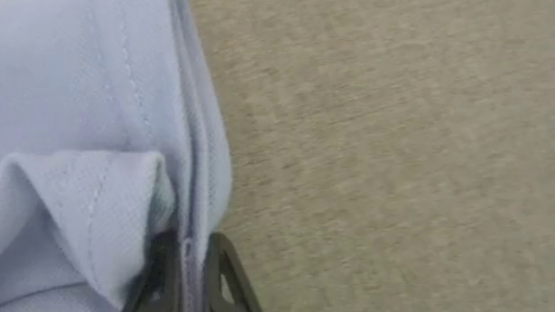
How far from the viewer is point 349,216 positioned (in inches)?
5.98

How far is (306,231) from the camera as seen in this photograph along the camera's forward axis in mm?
145

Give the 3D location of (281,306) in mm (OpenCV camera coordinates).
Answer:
(1, 45, 133)

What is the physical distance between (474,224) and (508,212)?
0.015 meters

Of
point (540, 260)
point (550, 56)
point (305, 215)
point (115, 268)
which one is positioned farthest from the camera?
point (550, 56)

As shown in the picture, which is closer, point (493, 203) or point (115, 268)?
point (115, 268)

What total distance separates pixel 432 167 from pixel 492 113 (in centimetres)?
3.6

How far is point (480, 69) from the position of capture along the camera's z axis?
7.43 inches

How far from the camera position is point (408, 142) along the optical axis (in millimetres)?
169

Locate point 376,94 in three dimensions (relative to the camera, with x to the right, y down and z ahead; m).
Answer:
(0.034, -0.022, 0.171)

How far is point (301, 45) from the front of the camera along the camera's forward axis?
0.168m

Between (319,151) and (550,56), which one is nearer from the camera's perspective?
(319,151)

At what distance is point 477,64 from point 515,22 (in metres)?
0.030

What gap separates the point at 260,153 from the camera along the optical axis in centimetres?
14.7

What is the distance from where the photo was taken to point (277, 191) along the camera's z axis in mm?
145

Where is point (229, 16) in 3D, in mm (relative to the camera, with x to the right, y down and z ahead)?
(-17, -49, 161)

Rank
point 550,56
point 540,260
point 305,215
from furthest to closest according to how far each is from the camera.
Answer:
point 550,56 > point 540,260 > point 305,215

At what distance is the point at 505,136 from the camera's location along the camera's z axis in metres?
0.183

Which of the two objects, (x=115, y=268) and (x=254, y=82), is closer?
(x=115, y=268)

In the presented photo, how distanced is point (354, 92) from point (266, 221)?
5.9 cm

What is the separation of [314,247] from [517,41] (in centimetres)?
12.4

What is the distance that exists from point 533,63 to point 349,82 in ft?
0.265

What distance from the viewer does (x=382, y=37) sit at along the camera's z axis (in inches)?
7.09
